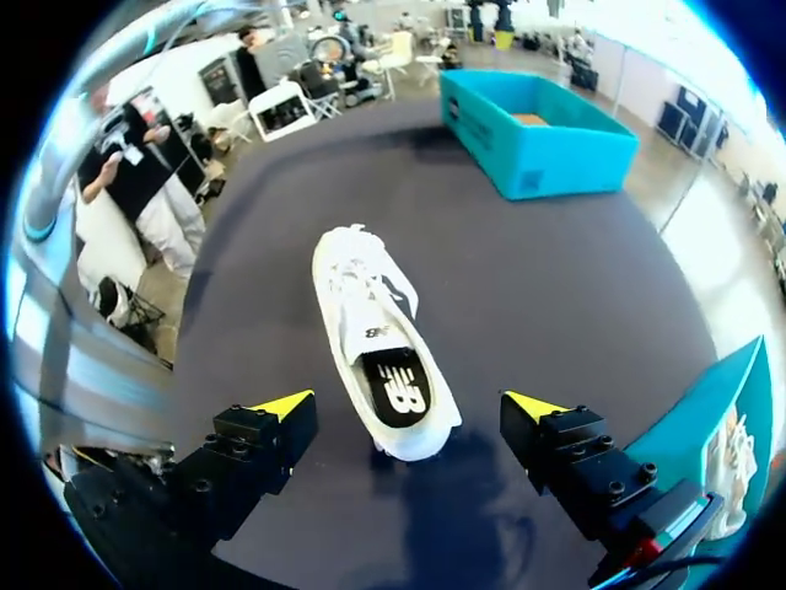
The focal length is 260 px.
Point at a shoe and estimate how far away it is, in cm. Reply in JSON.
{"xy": [369, 296], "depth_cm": 22.7}
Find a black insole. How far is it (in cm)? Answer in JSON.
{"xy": [396, 389], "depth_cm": 23.5}
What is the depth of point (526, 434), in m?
0.083
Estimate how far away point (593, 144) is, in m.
0.281
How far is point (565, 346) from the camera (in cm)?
27.1
